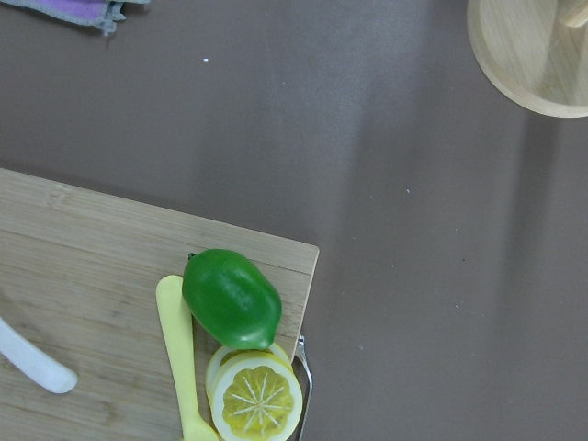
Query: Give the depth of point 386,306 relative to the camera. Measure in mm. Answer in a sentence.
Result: Point 386,306 sits 308 mm from the camera.
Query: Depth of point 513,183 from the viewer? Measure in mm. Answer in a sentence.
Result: Point 513,183 is at a depth of 317 mm.
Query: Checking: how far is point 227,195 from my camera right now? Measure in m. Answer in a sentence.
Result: The z-distance from the camera to point 227,195 is 0.313 m.
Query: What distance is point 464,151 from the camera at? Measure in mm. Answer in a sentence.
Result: Point 464,151 sits 319 mm from the camera.
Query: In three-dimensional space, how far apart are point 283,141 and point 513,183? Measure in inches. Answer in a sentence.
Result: Point 283,141 and point 513,183 are 6.9 in apart.
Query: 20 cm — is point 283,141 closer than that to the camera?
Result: no
